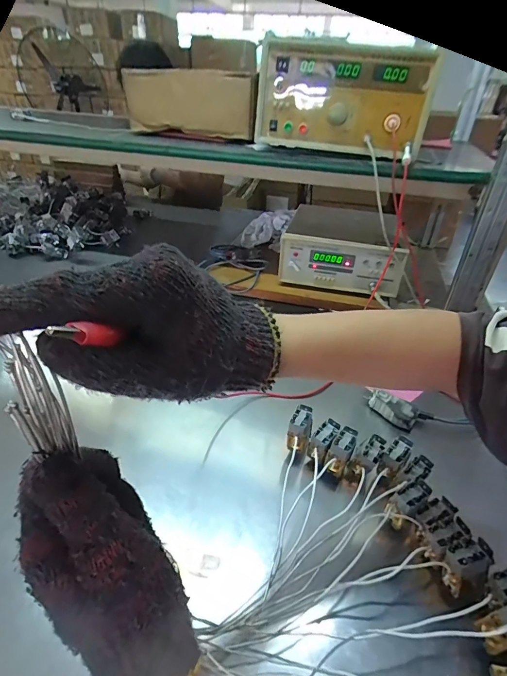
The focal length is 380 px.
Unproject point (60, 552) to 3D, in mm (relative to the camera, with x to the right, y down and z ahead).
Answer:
(-95, 106, 186)

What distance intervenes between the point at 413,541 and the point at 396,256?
21.68 inches

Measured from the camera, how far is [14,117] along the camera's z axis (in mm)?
1059

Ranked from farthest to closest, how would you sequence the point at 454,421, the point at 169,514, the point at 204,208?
1. the point at 204,208
2. the point at 169,514
3. the point at 454,421

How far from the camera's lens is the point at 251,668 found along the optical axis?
0.316 metres

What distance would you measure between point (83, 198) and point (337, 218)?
740 mm

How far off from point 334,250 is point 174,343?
70.5 cm

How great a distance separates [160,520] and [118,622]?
0.859m

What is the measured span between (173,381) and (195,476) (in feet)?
2.987

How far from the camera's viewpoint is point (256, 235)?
1.109m

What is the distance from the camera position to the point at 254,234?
1114 mm

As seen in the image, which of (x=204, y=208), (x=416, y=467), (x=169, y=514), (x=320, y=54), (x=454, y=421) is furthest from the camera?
(x=204, y=208)

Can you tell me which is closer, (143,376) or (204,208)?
(143,376)

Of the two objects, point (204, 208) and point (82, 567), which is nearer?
point (82, 567)

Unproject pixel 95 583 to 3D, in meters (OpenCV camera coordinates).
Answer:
(-0.074, 0.116, 0.179)

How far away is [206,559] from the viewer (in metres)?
0.956

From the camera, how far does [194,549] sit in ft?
3.123

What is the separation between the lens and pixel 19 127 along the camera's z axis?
1.066 m

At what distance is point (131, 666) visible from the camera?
0.180 meters

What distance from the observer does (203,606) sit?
901 millimetres

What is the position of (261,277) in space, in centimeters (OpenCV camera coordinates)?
(1.8, -14.7, 91.6)

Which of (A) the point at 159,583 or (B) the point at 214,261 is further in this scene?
(B) the point at 214,261

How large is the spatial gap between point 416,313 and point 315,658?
1.029 feet
